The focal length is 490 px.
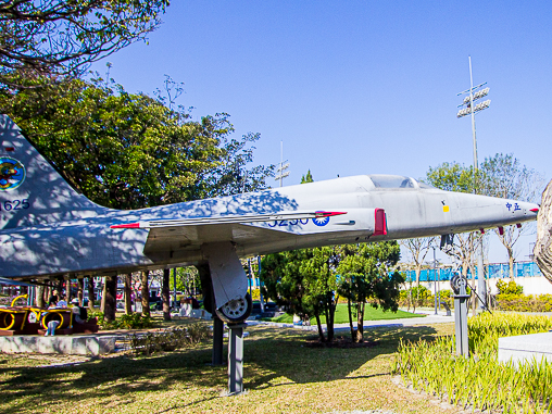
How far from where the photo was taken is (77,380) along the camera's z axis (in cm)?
1081

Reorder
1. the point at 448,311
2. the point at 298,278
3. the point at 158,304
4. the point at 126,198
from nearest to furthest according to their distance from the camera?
the point at 298,278 < the point at 126,198 < the point at 448,311 < the point at 158,304

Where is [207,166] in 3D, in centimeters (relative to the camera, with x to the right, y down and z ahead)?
(-278, -174, 2277)

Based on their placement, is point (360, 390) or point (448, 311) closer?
point (360, 390)

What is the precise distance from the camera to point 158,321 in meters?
27.7

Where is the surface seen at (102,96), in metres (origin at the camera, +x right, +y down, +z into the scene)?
(-5.77, -3.84, 18.92)

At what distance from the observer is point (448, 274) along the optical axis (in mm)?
52820

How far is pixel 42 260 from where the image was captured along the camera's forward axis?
8.91 m

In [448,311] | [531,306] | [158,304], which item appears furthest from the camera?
[158,304]

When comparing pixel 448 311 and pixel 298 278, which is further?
pixel 448 311

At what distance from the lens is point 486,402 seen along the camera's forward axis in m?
6.24

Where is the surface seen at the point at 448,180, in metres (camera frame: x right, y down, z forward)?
(10.26, -1.54, 27.76)

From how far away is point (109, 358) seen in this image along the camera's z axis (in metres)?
14.3

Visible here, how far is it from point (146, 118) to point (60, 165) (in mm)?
3192

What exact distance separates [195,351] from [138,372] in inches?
135

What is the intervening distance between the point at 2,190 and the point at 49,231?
5.73ft

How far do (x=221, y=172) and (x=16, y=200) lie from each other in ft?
54.0

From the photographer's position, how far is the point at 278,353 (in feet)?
44.2

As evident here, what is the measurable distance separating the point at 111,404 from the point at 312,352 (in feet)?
20.3

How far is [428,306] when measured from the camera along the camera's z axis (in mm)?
34555

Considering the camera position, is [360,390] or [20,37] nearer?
[360,390]

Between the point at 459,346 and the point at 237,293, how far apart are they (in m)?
4.56

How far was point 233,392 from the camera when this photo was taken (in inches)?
326
